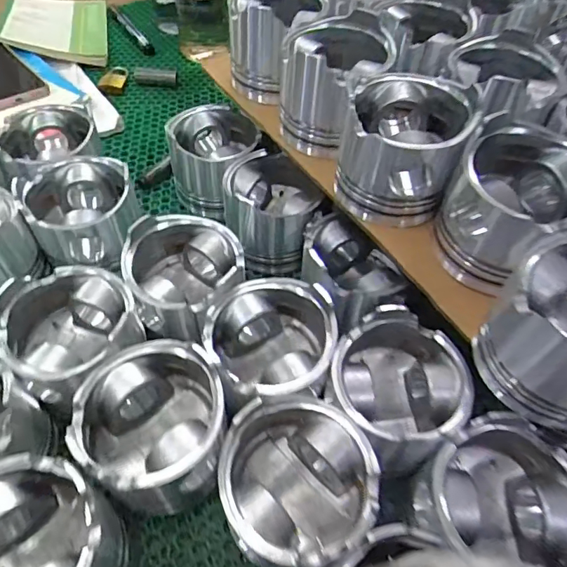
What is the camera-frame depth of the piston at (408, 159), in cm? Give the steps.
Edge pixels: (408, 73), (408, 227)
Actual size across the view ≈ 11.7 cm
Apparent size = 227 - 73 = 154 px
Focal length ≈ 470 px
Depth = focal length * actual size / apparent size = 470 * 11.7 / 154 = 35.7 cm
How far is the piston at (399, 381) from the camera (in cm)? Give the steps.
Edge pixels: (353, 328), (440, 446)
Actual size across the view ≈ 10.3 cm
Apparent size = sqrt((440 - 353)^2 + (446 - 328)^2) = 147 px
Depth = focal length * actual size / apparent size = 470 * 10.3 / 147 = 32.9 cm
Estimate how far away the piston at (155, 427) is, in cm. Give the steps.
Edge pixels: (153, 340), (153, 516)
Actual size across the view ≈ 11.9 cm
Apparent size = 516 - 340 = 176 px
Depth = focal length * actual size / apparent size = 470 * 11.9 / 176 = 31.8 cm
